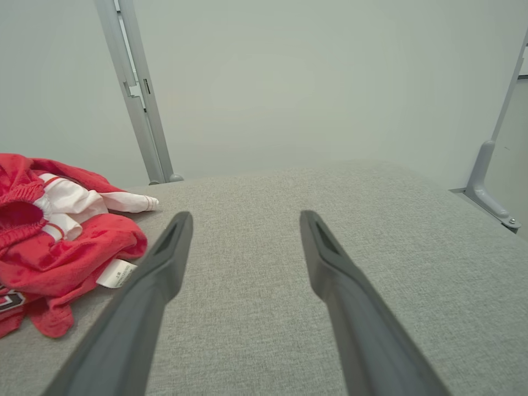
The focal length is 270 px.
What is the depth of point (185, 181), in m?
0.458
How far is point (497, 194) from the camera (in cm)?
92.8
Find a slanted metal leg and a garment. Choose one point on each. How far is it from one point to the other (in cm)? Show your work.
Slanted metal leg: at (477, 193), depth: about 86.1 cm
Garment: at (44, 231), depth: about 23.1 cm
Difference in the image plane: about 95.1 cm
Depth difference = 86.1 - 23.1 = 63.0 cm
Straight-line distance = sqrt(difference in the image plane^2 + depth difference^2) = sqrt(95.1^2 + 63.0^2) = 114.1 cm
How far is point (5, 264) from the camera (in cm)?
20.9
